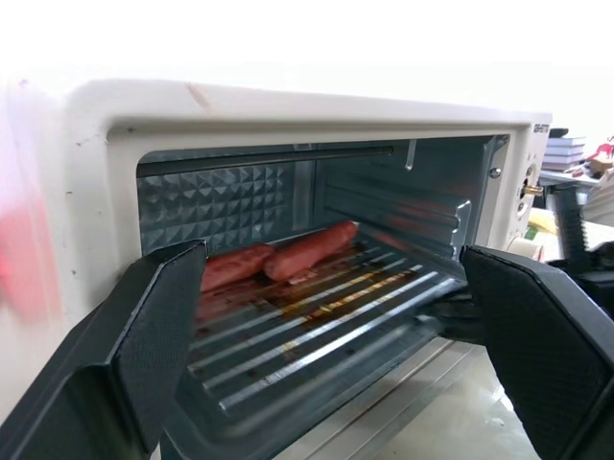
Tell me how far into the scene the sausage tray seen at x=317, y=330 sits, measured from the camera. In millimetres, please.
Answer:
Approximately 248 millimetres.
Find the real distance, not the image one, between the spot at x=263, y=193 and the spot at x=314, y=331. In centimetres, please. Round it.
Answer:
Just about 19 centimetres.
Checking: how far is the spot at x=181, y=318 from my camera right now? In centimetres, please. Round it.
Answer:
Its depth is about 9 centimetres.
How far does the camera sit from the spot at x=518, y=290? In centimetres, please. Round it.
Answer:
The depth is 8 centimetres.
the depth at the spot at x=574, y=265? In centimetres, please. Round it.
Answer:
Approximately 24 centimetres.
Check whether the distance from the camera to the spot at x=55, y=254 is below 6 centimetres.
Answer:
no
